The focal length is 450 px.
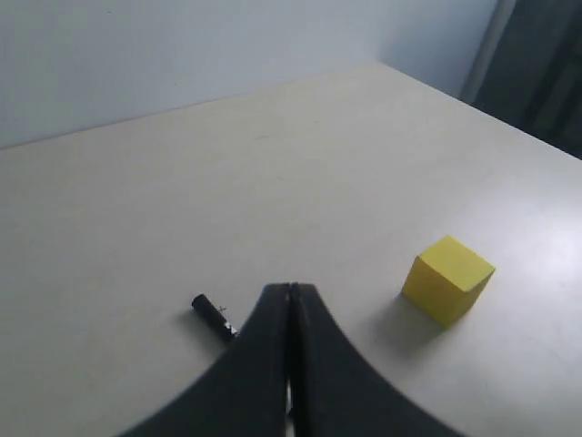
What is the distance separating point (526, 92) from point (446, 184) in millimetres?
1232

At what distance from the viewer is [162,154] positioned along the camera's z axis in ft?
2.147

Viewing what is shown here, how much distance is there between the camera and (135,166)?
62.4cm

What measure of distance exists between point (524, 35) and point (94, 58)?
1503mm

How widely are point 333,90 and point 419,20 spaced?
0.358 metres

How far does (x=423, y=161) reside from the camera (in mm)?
730

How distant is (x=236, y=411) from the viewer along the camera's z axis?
0.063 meters

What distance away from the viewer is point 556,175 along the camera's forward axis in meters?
0.747

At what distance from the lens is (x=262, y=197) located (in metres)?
0.607

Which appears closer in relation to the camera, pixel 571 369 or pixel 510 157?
pixel 571 369

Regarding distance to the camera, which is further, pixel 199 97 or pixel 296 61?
pixel 296 61

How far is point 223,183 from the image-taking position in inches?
24.36

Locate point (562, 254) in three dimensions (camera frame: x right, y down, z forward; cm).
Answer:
(35.5, 7.3, 58.7)

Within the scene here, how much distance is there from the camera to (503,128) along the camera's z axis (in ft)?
2.820

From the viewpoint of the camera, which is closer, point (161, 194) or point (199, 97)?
point (161, 194)

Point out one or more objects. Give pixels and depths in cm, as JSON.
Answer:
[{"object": "cube", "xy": [447, 279], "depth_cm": 44.6}]

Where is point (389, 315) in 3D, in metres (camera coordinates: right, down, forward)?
(0.106, 0.124, 0.475)

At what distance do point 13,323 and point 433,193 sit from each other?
54.0 cm
